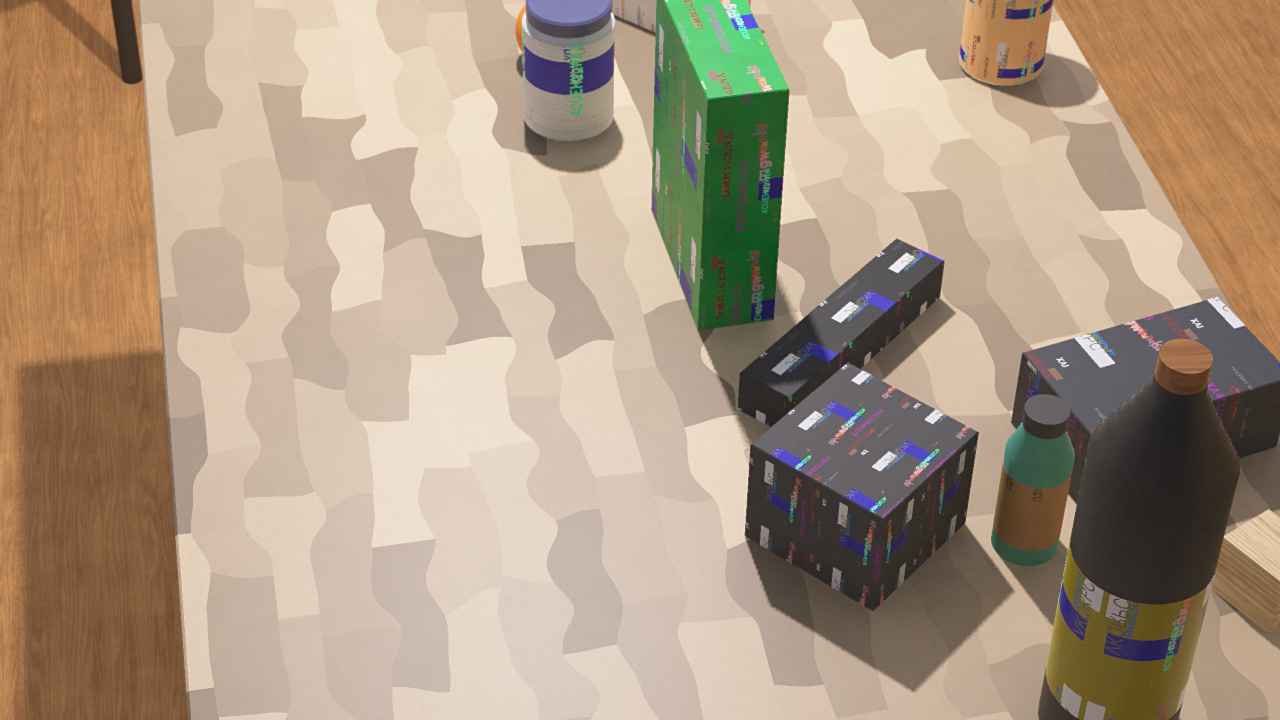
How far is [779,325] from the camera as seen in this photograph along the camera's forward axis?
1850mm

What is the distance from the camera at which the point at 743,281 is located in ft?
5.975

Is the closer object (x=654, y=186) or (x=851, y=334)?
(x=851, y=334)

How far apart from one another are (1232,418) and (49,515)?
1.453m

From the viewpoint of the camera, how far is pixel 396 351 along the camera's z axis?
1.820 m

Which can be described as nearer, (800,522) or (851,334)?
(800,522)

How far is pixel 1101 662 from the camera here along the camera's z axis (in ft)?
4.810

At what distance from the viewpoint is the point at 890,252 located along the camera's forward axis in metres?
1.860

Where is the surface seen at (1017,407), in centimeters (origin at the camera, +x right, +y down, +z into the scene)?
(27.5, 3.5, 175.4)

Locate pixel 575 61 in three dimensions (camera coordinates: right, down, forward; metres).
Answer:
(-0.053, -0.243, 1.965)

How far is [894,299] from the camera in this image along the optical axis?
1.817m

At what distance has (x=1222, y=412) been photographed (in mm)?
1702

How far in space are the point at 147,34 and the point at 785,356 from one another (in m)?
0.717

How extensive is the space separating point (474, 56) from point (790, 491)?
2.172ft

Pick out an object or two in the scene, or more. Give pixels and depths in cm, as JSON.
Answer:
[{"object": "jar", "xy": [568, 68], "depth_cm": 196.9}]

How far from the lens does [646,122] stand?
2.049 m

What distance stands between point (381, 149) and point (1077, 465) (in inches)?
26.09

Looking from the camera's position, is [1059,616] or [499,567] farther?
[499,567]
